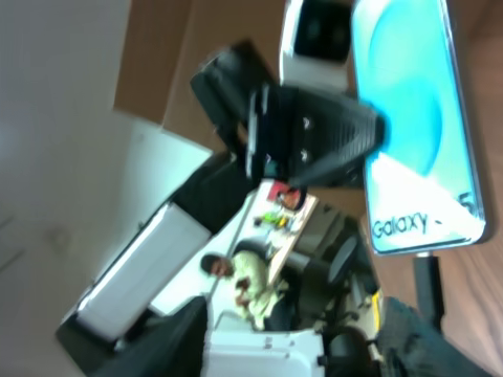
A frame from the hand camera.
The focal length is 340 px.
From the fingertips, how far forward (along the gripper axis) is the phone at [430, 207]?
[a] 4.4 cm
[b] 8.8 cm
a
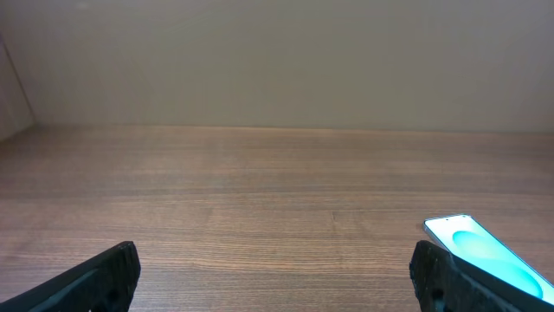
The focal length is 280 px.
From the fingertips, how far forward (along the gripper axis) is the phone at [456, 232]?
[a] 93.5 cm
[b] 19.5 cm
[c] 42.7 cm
b
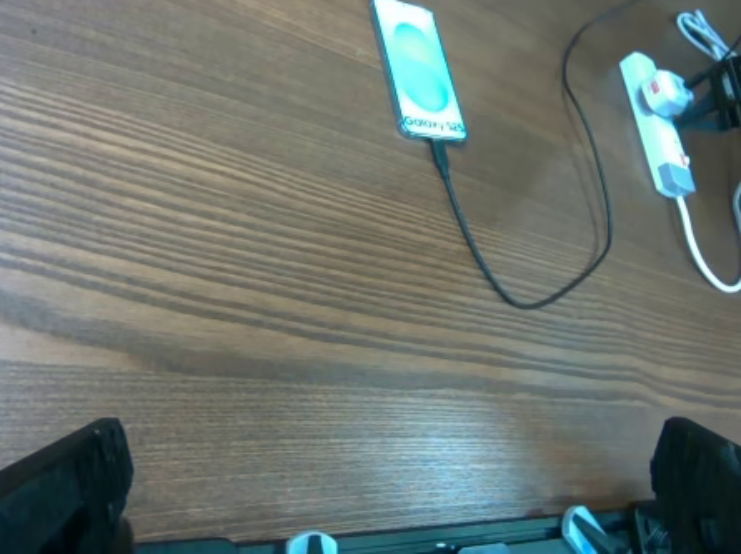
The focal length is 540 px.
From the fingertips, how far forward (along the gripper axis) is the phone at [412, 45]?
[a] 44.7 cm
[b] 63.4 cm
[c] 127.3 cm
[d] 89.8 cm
a
